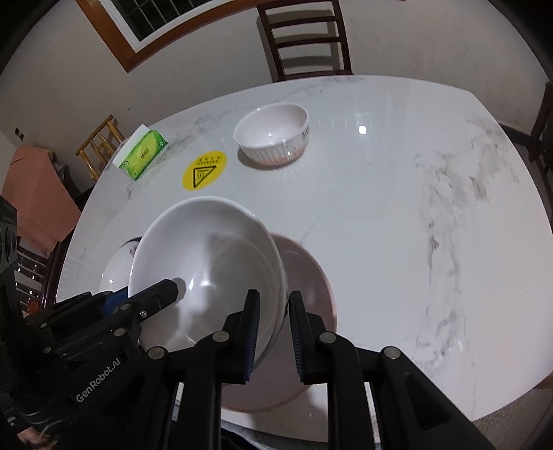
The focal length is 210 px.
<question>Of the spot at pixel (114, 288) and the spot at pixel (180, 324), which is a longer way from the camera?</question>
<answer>the spot at pixel (114, 288)</answer>
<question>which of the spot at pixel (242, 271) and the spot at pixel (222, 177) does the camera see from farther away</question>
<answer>the spot at pixel (222, 177)</answer>
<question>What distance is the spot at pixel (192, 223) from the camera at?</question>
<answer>14.5 centimeters</answer>
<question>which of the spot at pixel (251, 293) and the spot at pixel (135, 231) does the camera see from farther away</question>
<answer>the spot at pixel (135, 231)</answer>
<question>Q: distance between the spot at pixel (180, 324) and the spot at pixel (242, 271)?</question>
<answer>6.8 centimeters</answer>
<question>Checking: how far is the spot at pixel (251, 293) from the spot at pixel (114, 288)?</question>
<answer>31.6 centimeters</answer>
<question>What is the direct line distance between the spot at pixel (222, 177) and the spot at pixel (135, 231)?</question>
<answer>21.1 centimeters</answer>
